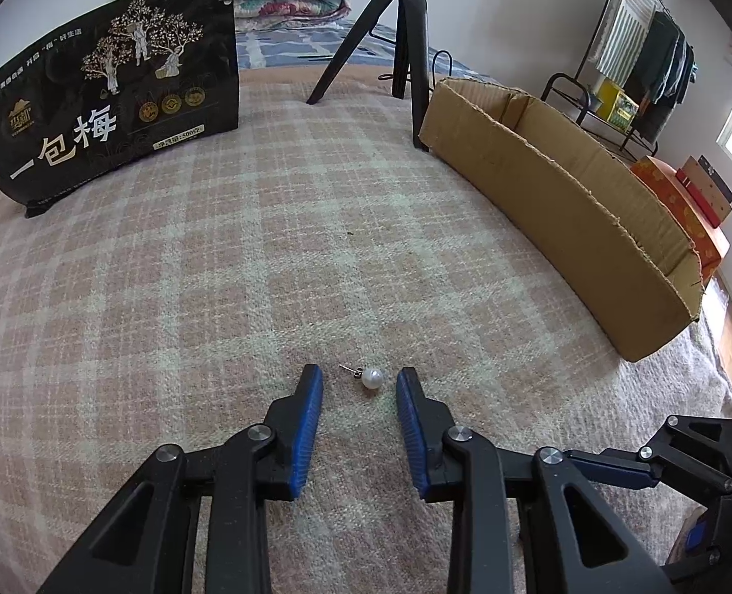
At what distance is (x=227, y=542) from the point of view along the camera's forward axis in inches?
1.55

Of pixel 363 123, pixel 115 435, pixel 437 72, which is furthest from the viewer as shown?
pixel 437 72

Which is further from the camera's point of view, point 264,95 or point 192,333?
point 264,95

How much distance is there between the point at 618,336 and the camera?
0.502 feet

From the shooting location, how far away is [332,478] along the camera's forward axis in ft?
0.33

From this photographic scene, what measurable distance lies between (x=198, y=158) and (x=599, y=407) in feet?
1.04

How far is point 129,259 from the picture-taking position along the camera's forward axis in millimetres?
135

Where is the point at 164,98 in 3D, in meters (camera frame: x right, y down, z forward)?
(-0.153, -0.153, 0.161)

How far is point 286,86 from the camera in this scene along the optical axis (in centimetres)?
29.1

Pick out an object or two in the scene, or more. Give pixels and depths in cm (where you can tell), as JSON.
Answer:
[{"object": "pearl earring", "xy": [371, 378], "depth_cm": 12.1}, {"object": "tripod", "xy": [401, 47]}, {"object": "cardboard box", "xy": [566, 207], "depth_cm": 15.3}, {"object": "plaid blanket", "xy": [206, 262], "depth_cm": 14.3}, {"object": "black printed bag", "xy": [111, 92]}]

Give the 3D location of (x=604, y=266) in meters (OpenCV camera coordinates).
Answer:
(0.145, -0.019, 0.145)

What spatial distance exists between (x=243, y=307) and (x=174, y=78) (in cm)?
19.2

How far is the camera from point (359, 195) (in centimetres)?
18.9

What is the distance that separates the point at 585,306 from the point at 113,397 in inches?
10.80

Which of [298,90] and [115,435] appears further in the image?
[298,90]

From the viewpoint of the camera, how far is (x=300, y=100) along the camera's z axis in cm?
26.9

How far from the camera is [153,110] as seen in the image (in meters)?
0.16

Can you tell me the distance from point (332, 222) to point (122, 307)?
125mm
